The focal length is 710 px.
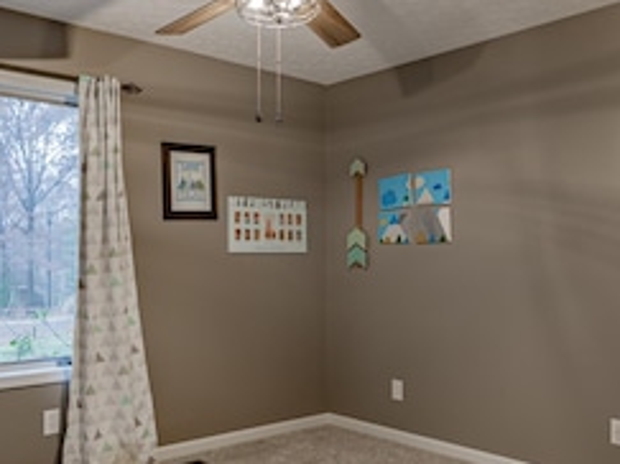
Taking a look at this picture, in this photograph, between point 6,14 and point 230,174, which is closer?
point 6,14

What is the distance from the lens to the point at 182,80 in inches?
165

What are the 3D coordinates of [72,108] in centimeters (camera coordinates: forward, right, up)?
(380, -127, 65)

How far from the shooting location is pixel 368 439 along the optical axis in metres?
4.46

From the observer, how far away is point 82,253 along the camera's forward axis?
363cm

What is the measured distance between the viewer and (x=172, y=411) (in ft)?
13.3

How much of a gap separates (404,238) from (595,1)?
1.68 metres

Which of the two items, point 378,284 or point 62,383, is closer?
point 62,383

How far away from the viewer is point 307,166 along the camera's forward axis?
4861 mm

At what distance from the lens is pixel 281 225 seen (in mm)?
4674

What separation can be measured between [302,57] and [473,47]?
1002 mm

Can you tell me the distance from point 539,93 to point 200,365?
2.44 meters

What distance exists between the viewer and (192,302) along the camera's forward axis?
4192 mm

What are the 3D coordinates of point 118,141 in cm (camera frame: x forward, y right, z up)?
(376, -101, 47)

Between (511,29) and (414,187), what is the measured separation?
106 cm

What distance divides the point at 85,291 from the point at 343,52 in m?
1.99

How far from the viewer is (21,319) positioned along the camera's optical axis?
3604 millimetres

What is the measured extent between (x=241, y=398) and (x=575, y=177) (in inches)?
91.8

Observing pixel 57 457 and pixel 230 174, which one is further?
pixel 230 174

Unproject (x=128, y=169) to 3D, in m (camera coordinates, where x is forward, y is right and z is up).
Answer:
(3.95, -1.01, 0.34)

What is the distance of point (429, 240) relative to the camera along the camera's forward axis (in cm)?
428
